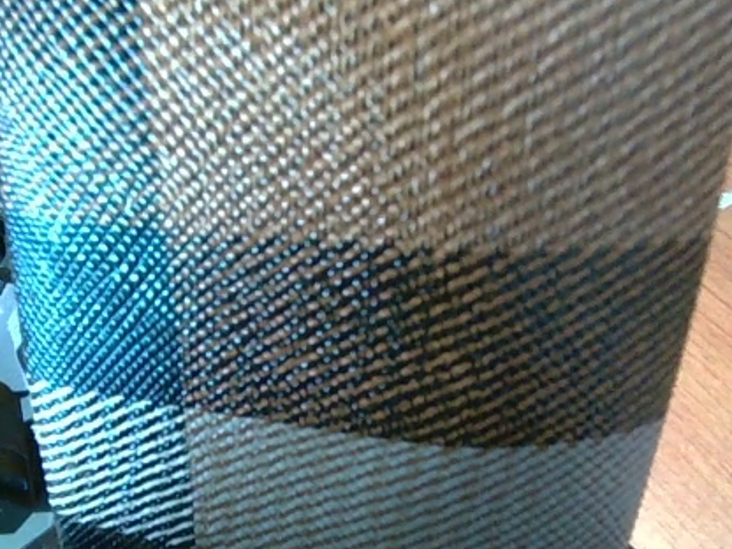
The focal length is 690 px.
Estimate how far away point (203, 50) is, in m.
0.050
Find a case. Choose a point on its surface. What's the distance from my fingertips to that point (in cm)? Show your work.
Where the fingertips would meet: pixel (326, 541), depth ≈ 9.6 cm
Case: pixel (370, 277), depth ≈ 5.3 cm
Forward = object depth - fingertip depth = 5.3 - 9.6 = -4.3 cm
Right of the fingertips ≈ 0.3 cm
Down from the fingertips ≈ -3.5 cm
Straight-line distance = sqrt(forward^2 + right^2 + down^2) = sqrt((-4.3)^2 + 0.3^2 + (-3.5)^2) = 5.6 cm
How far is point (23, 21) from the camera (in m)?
0.054
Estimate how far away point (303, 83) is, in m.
0.050
